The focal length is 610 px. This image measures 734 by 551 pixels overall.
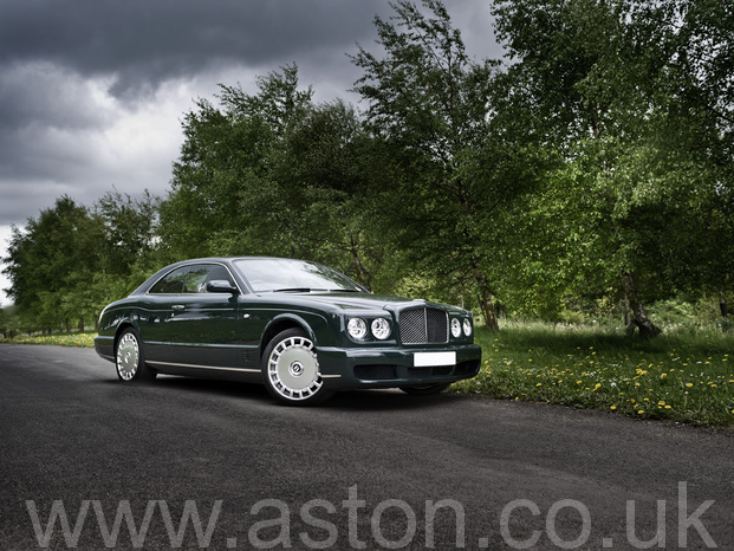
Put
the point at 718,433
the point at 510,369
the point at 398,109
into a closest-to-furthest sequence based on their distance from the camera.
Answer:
the point at 718,433, the point at 510,369, the point at 398,109

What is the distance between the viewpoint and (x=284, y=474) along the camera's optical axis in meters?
3.54

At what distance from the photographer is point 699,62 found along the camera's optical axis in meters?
11.6

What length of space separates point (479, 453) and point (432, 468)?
59cm

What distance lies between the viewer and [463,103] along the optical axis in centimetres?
1717

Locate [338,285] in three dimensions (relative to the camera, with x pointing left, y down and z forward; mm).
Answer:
(351, 124, 7546)

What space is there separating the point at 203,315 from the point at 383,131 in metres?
12.2

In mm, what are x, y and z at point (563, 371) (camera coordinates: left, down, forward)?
(-2512, 1233, 7796)

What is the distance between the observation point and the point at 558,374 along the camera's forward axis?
744cm

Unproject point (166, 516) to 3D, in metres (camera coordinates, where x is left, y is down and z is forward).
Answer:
(0.93, 1.12, 2.84)

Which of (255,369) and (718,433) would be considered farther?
(255,369)

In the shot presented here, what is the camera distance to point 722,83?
11.3 meters

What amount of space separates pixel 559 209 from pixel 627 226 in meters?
1.66

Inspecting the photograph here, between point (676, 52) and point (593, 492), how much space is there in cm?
1104

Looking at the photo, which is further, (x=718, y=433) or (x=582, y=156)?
(x=582, y=156)

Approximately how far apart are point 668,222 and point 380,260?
459 inches

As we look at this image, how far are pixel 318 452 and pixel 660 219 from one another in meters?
10.5

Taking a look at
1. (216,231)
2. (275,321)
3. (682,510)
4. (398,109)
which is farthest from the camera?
(216,231)

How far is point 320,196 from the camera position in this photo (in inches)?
809

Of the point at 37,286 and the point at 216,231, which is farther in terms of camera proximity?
the point at 37,286

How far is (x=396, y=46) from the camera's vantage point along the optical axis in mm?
18025

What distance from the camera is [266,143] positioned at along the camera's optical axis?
2687 centimetres

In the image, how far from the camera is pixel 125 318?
8.54 metres
